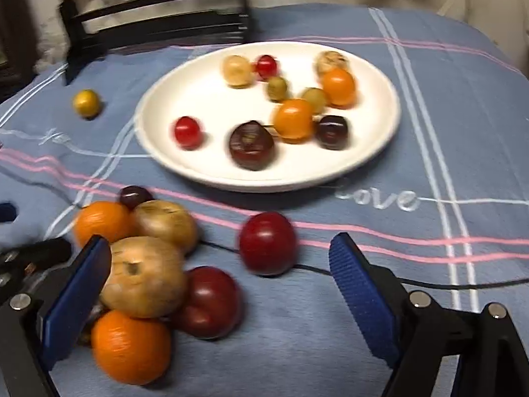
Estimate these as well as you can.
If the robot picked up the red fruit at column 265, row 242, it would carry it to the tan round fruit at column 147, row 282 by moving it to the left in the frame.
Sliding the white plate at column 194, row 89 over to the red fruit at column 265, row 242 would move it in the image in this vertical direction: down.
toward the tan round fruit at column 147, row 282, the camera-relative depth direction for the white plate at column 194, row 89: closer
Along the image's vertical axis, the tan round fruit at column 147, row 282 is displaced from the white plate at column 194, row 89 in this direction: down.
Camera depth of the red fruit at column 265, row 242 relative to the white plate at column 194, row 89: closer.
